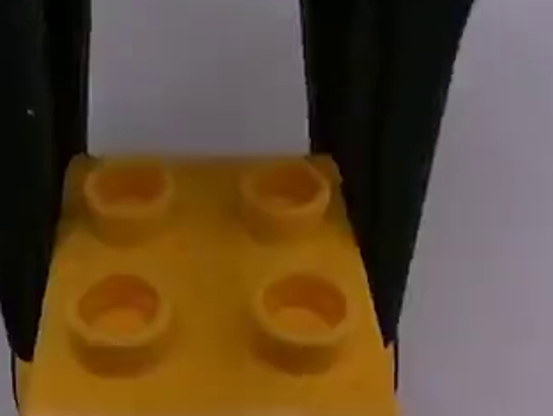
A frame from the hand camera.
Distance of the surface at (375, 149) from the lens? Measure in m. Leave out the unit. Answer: 0.073
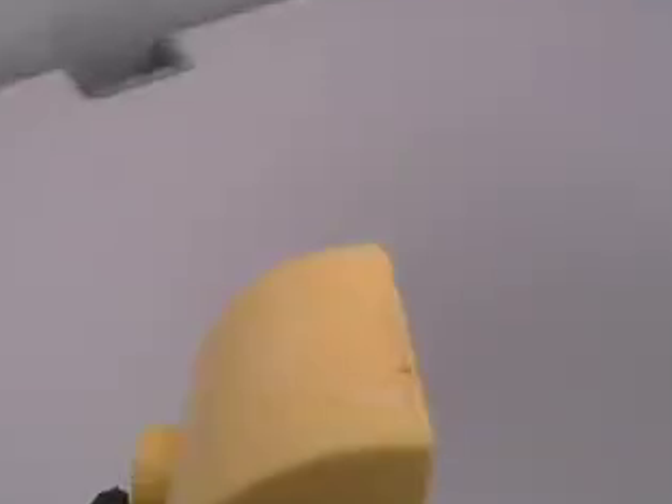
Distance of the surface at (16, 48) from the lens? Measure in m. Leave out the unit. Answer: 0.449
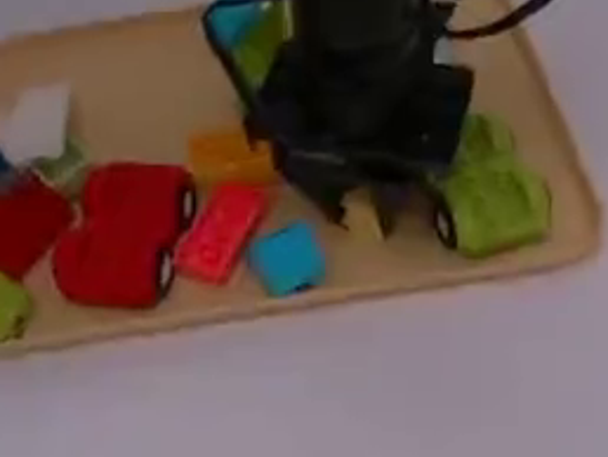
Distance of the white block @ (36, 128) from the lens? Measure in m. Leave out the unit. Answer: 0.569
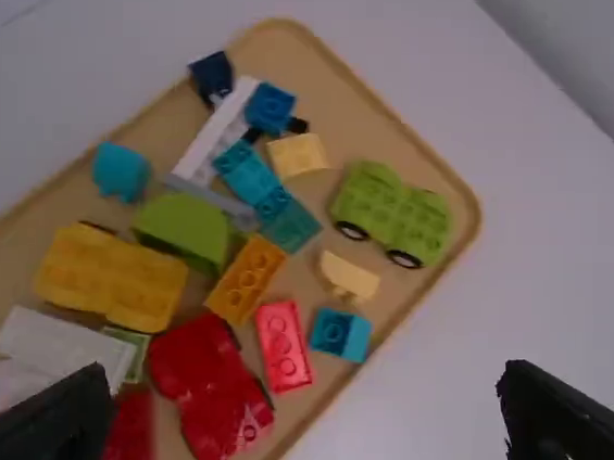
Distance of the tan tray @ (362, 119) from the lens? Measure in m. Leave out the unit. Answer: 0.379
